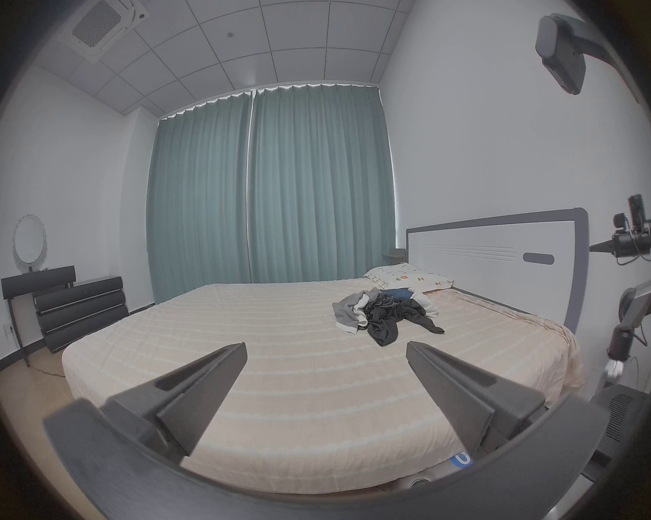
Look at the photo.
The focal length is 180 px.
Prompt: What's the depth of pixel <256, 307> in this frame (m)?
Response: 0.953 meters

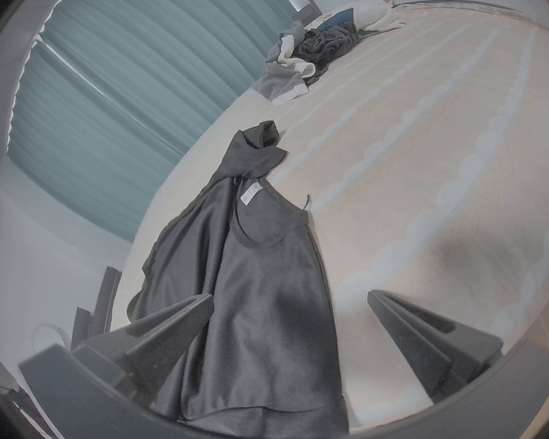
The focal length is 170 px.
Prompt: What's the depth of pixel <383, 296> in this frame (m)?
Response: 0.078 meters

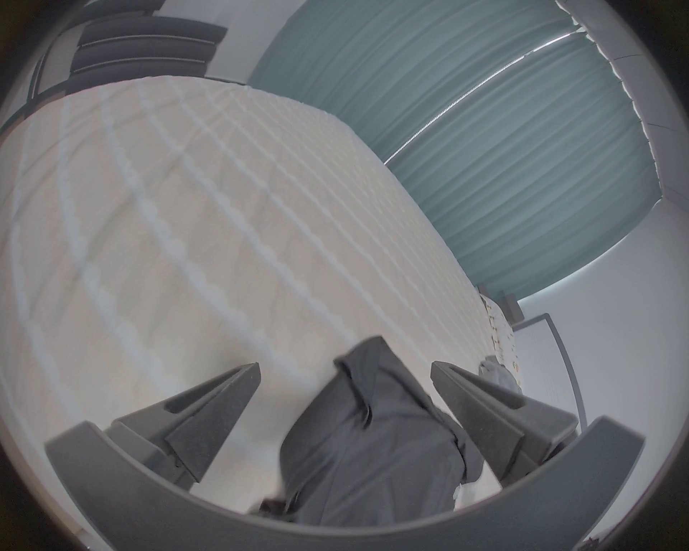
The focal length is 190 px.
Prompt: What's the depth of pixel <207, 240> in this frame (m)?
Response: 0.156 meters

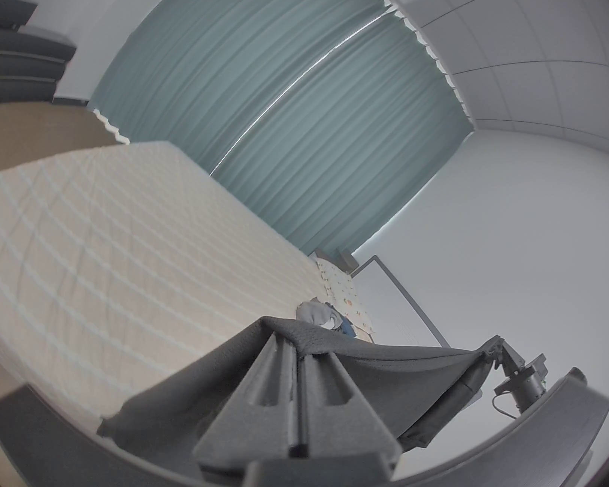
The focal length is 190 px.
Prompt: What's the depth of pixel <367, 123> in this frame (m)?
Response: 1.602 meters

